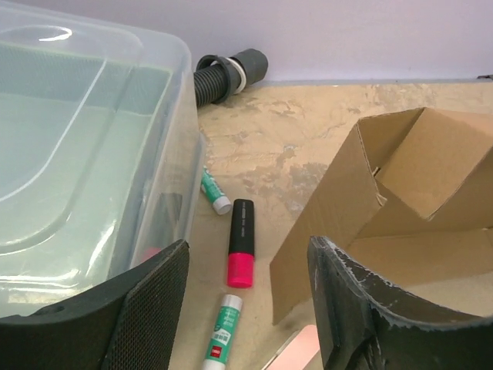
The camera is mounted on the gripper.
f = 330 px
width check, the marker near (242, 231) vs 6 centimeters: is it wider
No.
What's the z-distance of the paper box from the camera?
38.1 centimeters.
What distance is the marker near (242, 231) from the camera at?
36.6 centimeters.
